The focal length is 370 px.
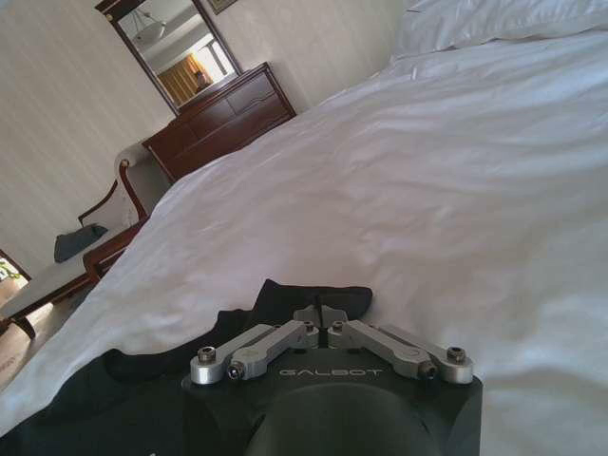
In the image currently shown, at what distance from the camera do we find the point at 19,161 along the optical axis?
3.223 metres

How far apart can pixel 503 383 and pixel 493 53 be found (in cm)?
70.4

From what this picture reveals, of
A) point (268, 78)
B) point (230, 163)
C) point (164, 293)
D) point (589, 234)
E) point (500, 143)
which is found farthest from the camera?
point (268, 78)

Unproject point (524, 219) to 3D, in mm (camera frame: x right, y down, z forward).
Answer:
(188, -8, 309)

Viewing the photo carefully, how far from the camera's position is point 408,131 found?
591 mm

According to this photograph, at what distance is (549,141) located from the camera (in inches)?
15.13

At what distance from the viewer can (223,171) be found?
1174mm

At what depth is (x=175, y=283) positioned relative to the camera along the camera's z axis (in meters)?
0.581

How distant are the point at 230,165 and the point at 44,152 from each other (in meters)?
2.867

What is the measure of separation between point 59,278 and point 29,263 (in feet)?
3.141

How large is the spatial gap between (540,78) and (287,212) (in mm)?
401

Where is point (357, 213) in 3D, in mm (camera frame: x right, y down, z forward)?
(73, -21, 472)

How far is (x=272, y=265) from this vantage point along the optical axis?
0.474 m

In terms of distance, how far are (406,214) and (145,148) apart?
2804mm

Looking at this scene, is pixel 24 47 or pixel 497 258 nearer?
pixel 497 258

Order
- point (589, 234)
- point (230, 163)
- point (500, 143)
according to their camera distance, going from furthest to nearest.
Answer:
point (230, 163) > point (500, 143) > point (589, 234)

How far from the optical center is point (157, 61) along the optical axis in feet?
9.624

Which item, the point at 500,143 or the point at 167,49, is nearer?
the point at 500,143

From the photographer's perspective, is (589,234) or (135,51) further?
(135,51)

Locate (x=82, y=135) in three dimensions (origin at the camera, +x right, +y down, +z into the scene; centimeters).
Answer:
(-186.4, -81.1, 317.0)

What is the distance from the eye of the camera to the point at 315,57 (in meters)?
2.992

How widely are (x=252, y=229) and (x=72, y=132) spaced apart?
10.695 feet

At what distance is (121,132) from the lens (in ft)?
10.425
